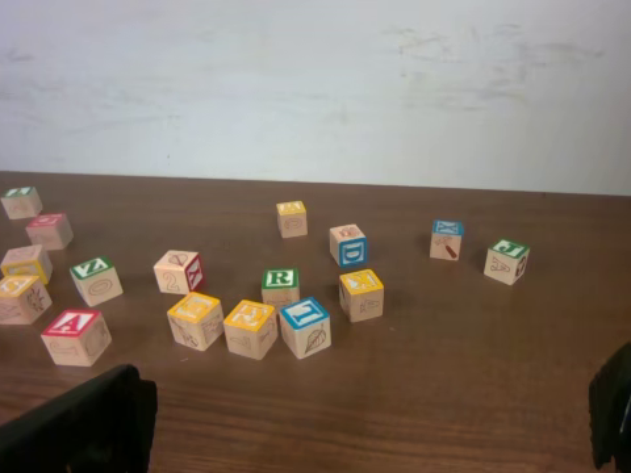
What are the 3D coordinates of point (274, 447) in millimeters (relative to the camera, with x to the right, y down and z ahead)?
(-25, 133, 271)

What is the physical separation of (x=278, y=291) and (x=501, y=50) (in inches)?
16.54

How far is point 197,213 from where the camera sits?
57.9 cm

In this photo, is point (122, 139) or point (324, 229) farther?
point (122, 139)

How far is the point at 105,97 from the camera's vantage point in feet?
2.129

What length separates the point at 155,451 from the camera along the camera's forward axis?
0.275m

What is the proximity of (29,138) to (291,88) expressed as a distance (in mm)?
432

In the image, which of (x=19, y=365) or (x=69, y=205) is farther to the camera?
(x=69, y=205)

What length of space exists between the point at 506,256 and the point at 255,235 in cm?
28.3

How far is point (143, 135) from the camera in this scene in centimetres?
66.9

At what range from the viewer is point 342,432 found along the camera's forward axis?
10.91 inches

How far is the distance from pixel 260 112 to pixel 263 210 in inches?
5.94

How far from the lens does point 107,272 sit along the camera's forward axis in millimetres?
413

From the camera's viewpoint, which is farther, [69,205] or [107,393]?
[69,205]

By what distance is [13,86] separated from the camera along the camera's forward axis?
66.5cm

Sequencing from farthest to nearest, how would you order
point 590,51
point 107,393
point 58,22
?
point 58,22
point 590,51
point 107,393

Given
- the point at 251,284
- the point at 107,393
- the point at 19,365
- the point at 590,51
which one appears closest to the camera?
the point at 107,393

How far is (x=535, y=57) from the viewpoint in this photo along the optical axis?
520mm

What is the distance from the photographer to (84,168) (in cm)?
71.7

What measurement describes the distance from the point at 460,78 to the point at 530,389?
0.409 meters

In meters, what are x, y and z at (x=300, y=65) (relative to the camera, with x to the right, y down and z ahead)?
(-0.019, -0.232, 0.578)

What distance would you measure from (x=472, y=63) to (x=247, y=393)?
480mm

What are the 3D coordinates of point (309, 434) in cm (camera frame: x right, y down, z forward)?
(-0.3, 12.8, 27.8)
